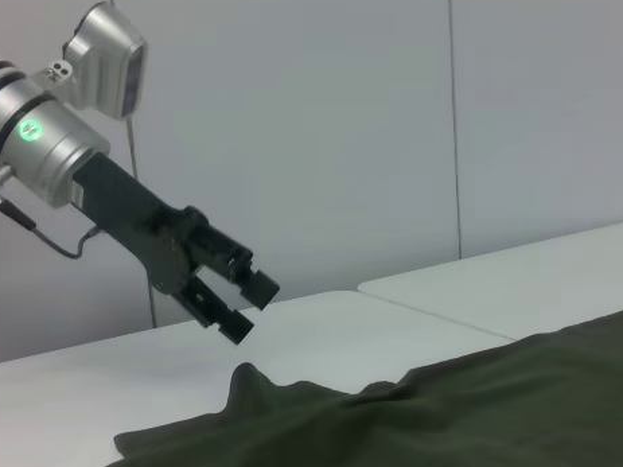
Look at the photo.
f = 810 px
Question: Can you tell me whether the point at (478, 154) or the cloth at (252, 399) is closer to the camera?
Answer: cloth at (252, 399)

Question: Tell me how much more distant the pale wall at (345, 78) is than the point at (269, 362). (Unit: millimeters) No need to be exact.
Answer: 240

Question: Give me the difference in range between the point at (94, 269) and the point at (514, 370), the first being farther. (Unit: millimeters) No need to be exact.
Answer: 218

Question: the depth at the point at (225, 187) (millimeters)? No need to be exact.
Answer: 877

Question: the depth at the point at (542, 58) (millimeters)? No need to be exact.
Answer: 1039

